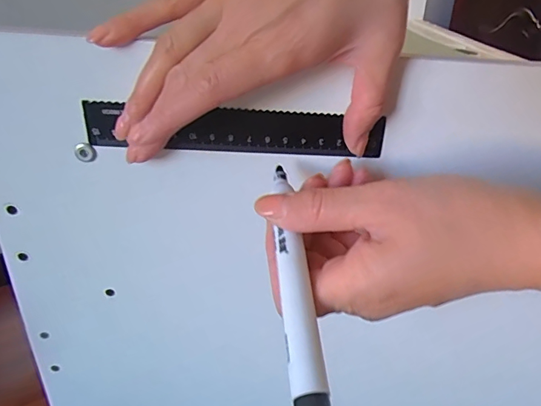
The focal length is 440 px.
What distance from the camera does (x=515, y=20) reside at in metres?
1.771

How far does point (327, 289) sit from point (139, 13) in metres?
0.154

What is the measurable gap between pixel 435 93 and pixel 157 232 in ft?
0.640

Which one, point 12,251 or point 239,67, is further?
point 12,251

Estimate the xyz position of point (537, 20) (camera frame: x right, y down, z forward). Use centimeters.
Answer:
(117.9, -80.8, 184.4)

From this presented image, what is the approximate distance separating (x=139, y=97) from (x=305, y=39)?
0.087 metres

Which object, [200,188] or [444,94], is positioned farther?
[200,188]

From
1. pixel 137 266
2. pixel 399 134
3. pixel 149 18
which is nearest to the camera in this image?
pixel 149 18

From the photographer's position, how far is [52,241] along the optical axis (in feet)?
0.923

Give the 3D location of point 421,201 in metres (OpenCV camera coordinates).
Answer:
(0.060, -0.001, 0.170)

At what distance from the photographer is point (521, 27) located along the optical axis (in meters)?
1.823

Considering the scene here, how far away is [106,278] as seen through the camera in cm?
30.4

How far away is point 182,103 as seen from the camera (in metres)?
0.205

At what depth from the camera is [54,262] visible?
0.288 meters

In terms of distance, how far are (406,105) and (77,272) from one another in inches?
8.95

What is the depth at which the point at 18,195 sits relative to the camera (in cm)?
26.4

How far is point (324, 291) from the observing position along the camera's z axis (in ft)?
0.604

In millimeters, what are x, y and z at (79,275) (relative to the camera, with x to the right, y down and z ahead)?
(-121, 46, 297)

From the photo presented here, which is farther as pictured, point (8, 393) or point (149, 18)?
point (8, 393)

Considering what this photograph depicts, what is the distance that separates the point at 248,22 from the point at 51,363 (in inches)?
10.65

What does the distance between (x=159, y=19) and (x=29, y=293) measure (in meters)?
0.192

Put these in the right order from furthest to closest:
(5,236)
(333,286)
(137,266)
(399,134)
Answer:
(137,266)
(5,236)
(399,134)
(333,286)

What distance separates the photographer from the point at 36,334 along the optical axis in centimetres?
31.2
